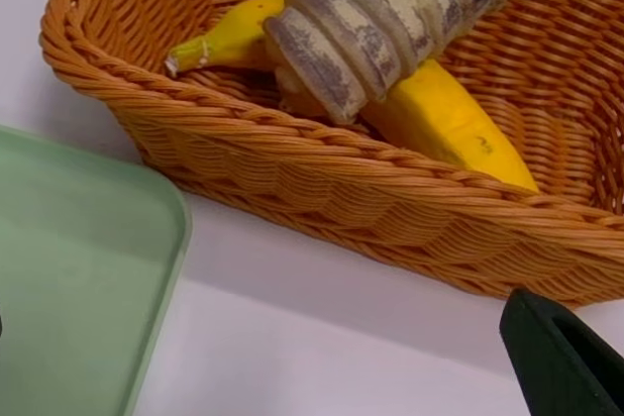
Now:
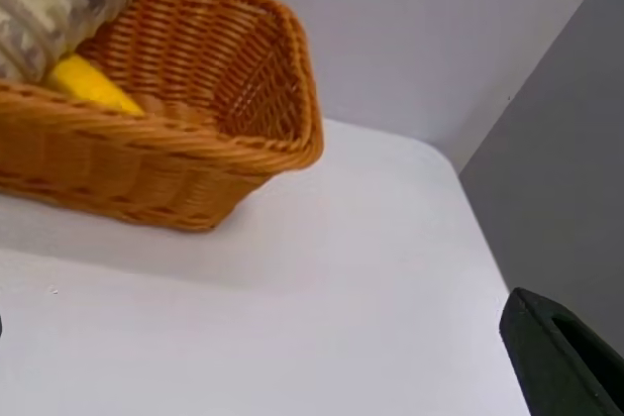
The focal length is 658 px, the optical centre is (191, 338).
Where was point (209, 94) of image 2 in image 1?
[587, 102]
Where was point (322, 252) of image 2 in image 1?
out of view
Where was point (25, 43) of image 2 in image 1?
[381, 56]
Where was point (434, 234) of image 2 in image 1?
out of view
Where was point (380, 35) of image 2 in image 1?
out of view
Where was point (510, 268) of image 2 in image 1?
out of view
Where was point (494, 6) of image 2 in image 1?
out of view
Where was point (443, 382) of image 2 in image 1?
out of view
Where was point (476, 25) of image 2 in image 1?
out of view
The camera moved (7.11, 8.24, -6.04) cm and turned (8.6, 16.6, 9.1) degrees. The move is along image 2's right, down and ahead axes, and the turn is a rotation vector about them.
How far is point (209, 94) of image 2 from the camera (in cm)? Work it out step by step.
Same point in image 1: (587, 102)
Lens distortion: small
With the camera's turn undone = (587, 102) rotated by (-8.6, -16.6, -9.1) degrees = (323, 191)
Disparity in x = 323 − 209 = 114 px
Pixels from centre = 323 − 191 = 132 px
Depth = (focal length × move right − pixels from centre × move ahead) ÷ disparity = (658 × 7.11 − 132 × (-6.04)) ÷ 114 = (4678.38 − (-797.28)) ÷ 114 = 5475.66 ÷ 114 = 48.0 cm
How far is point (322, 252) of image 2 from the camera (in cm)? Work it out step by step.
Same point in image 1: out of view, so can't triangulate
Depth ≈ 42.9 cm
